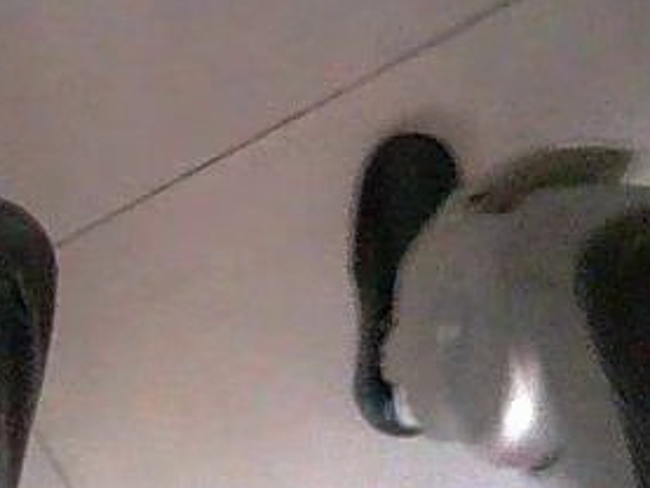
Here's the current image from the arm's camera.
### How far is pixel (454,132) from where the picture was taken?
About 0.610 m.

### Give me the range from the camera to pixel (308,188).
About 0.613 m.

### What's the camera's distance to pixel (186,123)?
About 0.600 m.

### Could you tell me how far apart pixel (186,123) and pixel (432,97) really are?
About 0.156 m.

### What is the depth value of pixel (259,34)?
About 0.590 m.

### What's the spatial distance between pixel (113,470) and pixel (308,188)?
About 0.232 m.

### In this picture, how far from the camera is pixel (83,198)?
About 0.607 m.

